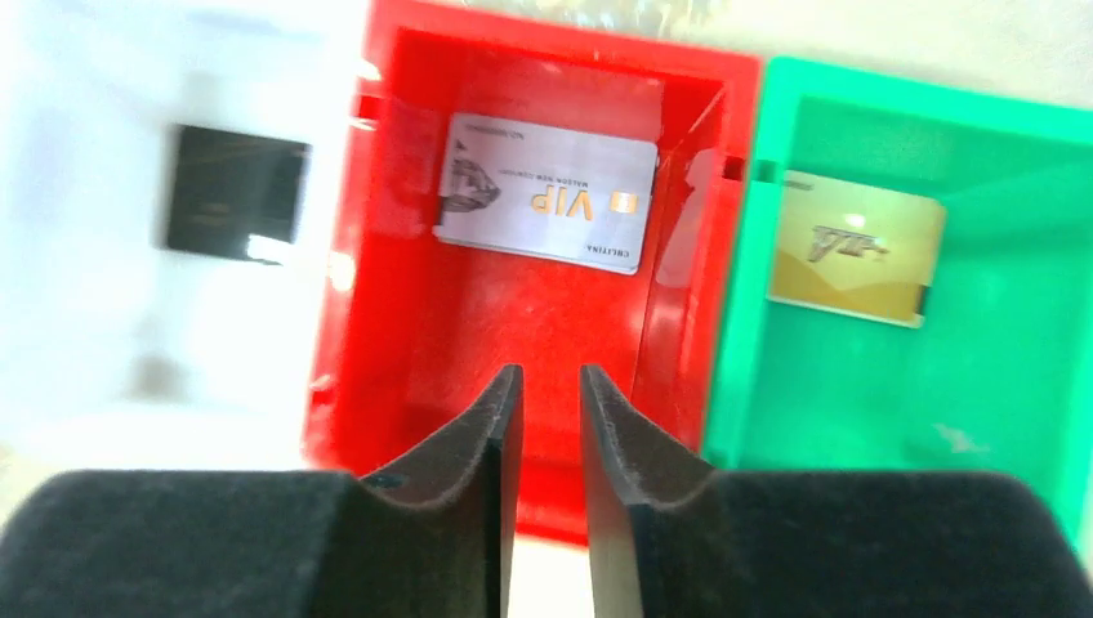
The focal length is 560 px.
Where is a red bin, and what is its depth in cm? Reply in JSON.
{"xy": [442, 309], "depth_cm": 24.8}
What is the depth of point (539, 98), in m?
0.22
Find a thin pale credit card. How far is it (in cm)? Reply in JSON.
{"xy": [859, 231], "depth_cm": 24.5}
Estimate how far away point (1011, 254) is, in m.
0.20
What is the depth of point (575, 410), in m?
0.25
